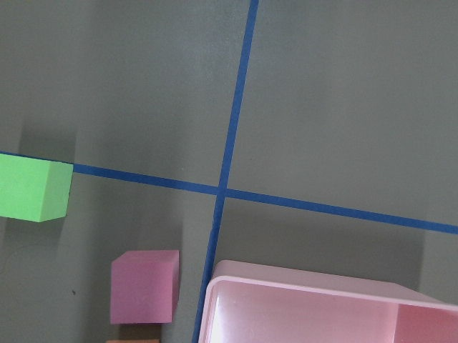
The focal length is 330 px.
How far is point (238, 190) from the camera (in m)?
0.393
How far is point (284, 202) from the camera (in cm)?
39.6
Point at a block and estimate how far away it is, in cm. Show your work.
Position in the image: (33, 185)
Edges: (28, 220), (37, 158)
Apparent size = sqrt((37 - 28)^2 + (220 - 158)^2) = 63 px
Real size ≈ 6.0 cm
Depth = focal length * real size / apparent size = 330 * 6.0 / 63 = 31.4 cm
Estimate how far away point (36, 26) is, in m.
0.384
